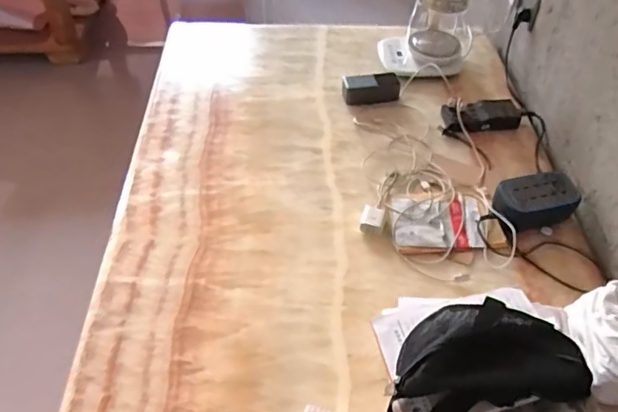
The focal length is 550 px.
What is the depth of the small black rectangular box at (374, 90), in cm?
125.8
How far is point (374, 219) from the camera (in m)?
0.994
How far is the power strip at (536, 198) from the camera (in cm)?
103.2
